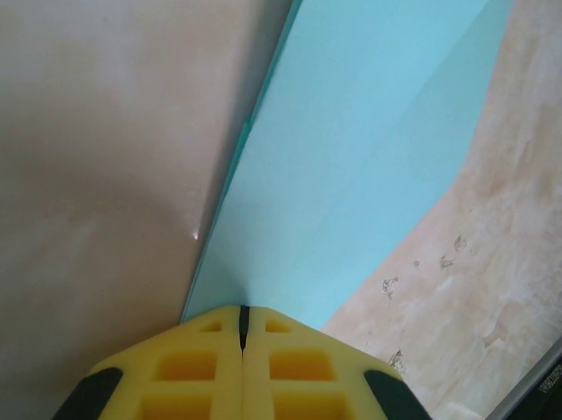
Estimate the straight-line distance from the gripper tips to the sheet at <364, 144>. Roughly is fine. approximately 6 cm
